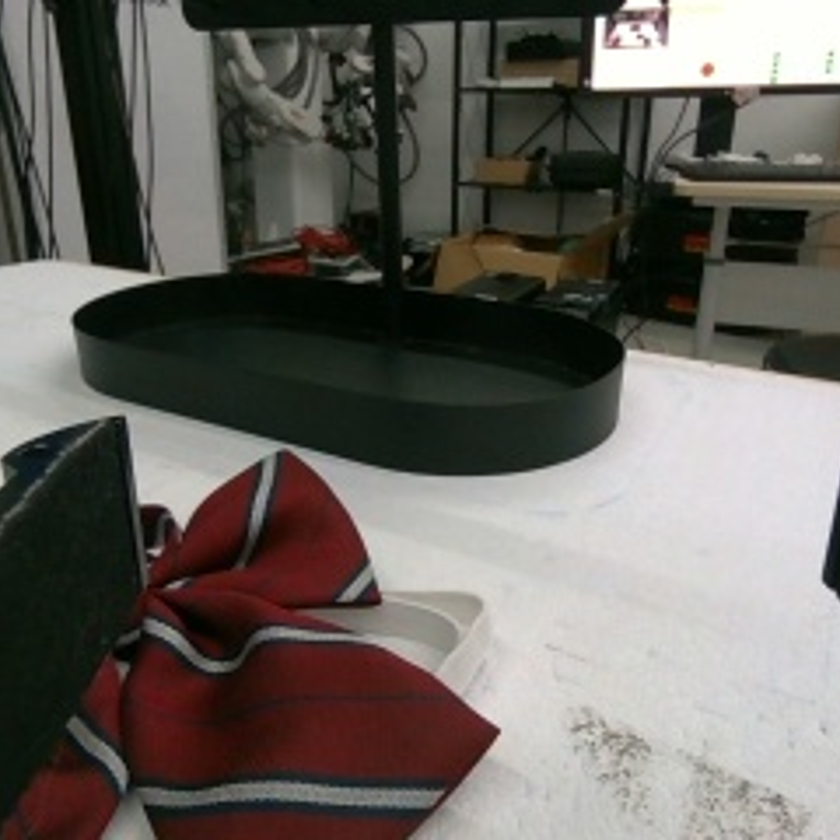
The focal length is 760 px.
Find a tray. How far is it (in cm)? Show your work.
Pixel: (414, 379)
Endpoints: (79, 342), (618, 404)
Size in pixels = √((618 - 79)² + (404 - 342)²) = 543 px
Actual size ≈ 25.3 cm
Distance = focal length · actual size / size in pixels = 760 · 25.3 / 543 = 35.4 cm
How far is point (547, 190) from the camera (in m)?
2.997
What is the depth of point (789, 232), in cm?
225.6
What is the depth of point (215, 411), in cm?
33.5
